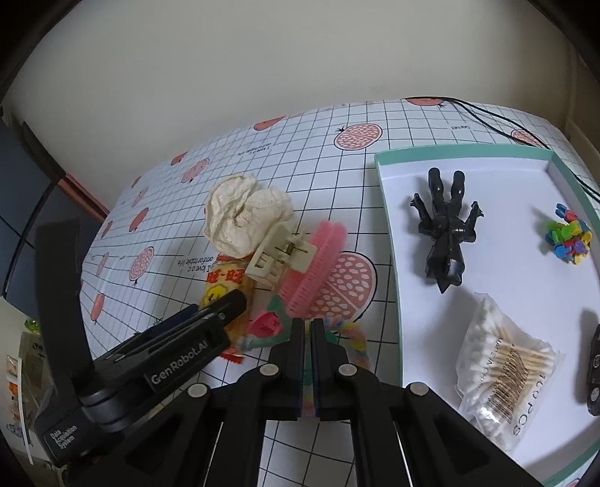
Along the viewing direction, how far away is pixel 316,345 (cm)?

It's roughly 9.8 cm from the lens.

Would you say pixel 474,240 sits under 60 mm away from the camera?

No

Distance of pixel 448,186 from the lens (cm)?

About 17.6 cm from the camera.

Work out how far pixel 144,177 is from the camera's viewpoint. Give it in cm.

I'd say 59.1 cm.

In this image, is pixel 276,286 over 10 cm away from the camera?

Yes

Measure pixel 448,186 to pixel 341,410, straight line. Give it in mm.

Best guess: 204 mm.

